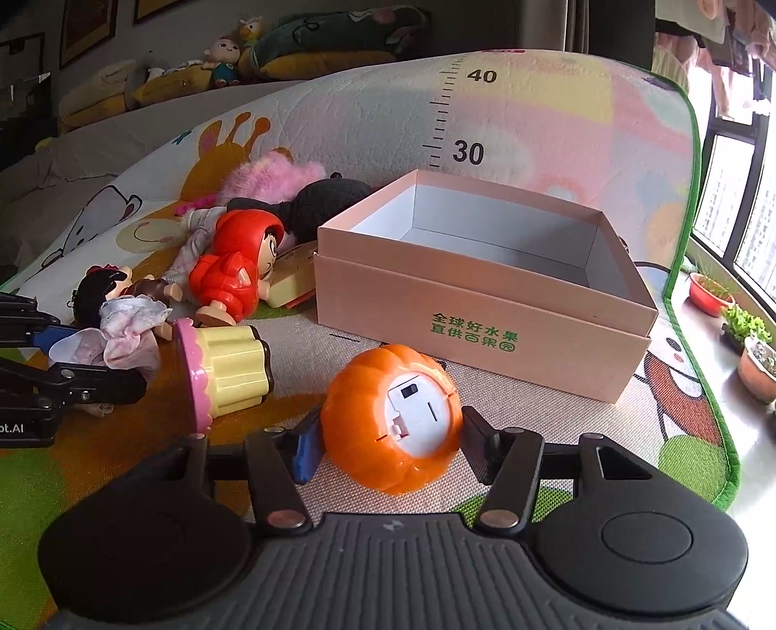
Query: Planning a pinch grasp on the orange pumpkin toy at (392, 418): how wide is it, in centimeters? Round it. Answer in a sentence.
Result: The real width of the orange pumpkin toy at (392, 418) is roughly 5 centimetres.
Query: Need depth of the black plush toy at (321, 200) from the camera. (in centimeters) Round it. Answer in a sentence.
Result: The distance from the camera to the black plush toy at (321, 200) is 26 centimetres.
Query: Range to the pink cardboard box, in centimeters? Round it. Answer in a sentence.
Result: The pink cardboard box sits 18 centimetres from the camera.
